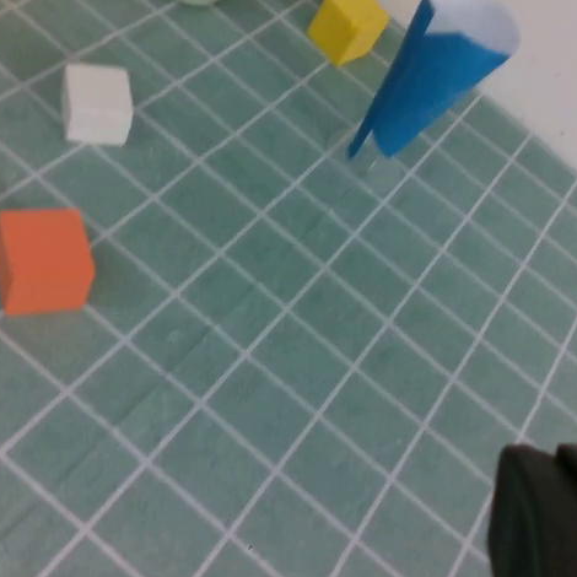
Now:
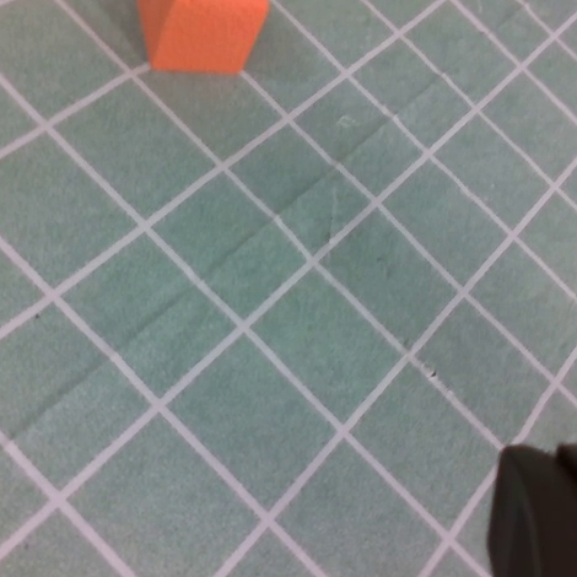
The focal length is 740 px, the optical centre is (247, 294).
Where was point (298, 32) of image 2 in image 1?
[134, 264]
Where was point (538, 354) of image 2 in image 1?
[339, 518]
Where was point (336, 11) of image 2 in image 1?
[166, 241]
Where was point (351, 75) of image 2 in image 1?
[179, 294]
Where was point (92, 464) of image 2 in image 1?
out of view
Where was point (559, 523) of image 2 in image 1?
on the gripper
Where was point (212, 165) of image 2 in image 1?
[58, 391]
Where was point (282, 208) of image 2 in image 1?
[120, 419]
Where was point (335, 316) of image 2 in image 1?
[164, 510]
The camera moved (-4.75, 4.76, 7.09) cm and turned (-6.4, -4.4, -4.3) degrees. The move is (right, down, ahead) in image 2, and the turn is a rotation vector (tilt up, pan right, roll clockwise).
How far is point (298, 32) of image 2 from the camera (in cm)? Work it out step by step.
In image 1: (134, 264)
Lens distortion: small
With the camera's turn undone = (134, 264) rotated by (6.4, 4.4, 4.3) degrees = (196, 175)
Shift in y = 175 − 32 = 143 px
Pixels from centre = 175 − 294 = -119 px
Depth = (focal length × move down − pixels from centre × move ahead) ÷ shift = (740 × 4.76 − (-119) × 7.09) ÷ 143 = (3522.4 − (-843.71)) ÷ 143 = 4366.11 ÷ 143 = 30.5 cm
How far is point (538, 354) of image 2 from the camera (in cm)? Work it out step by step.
In image 1: (339, 518)
Lens distortion: small
With the camera's turn undone = (339, 518) rotated by (6.4, 4.4, 4.3) degrees = (380, 441)
Shift in x = 380 − 538 = -158 px
Pixels from centre = 380 − 247 = 133 px
Depth = (focal length × move right − pixels from centre × move ahead) ÷ shift = (740 × (-4.75) − 133 × 7.09) ÷ (-158) = (-3515 − 942.97) ÷ (-158) = -4457.97 ÷ (-158) = 28.2 cm
